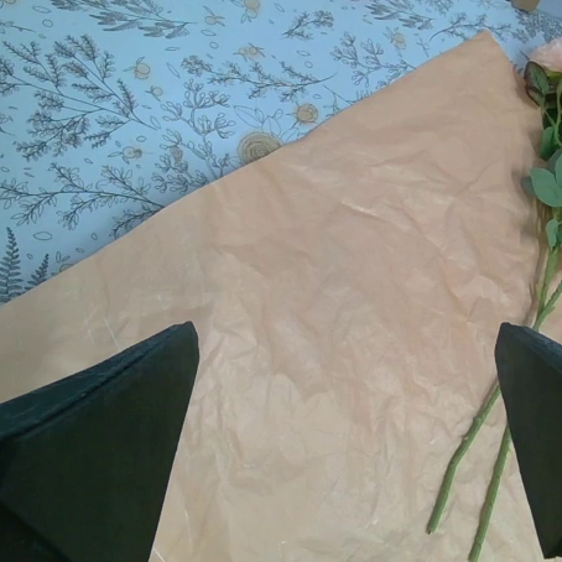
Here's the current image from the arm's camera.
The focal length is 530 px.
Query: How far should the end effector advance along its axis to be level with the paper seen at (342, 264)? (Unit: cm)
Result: 18.6 cm.
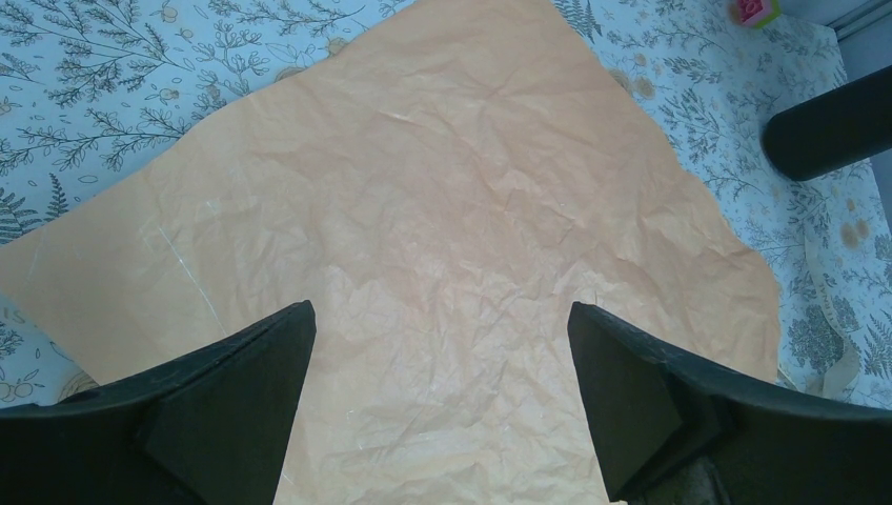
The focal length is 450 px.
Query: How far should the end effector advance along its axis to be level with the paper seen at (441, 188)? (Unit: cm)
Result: 21.9 cm.
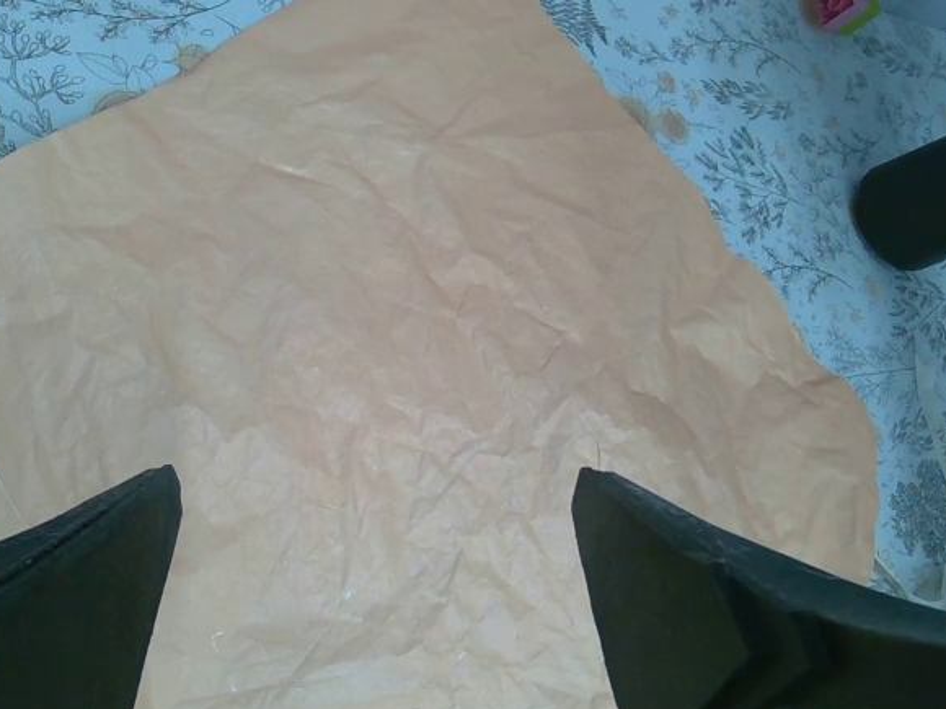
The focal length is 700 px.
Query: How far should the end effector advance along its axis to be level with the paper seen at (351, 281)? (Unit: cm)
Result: 22.0 cm.
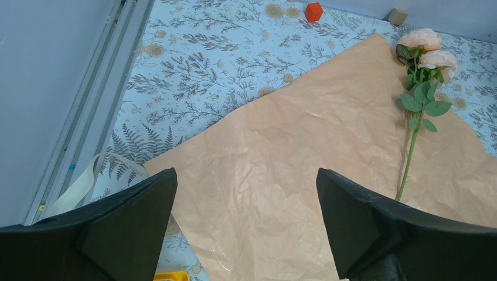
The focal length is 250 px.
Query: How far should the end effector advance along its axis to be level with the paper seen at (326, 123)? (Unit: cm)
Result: 23.2 cm.
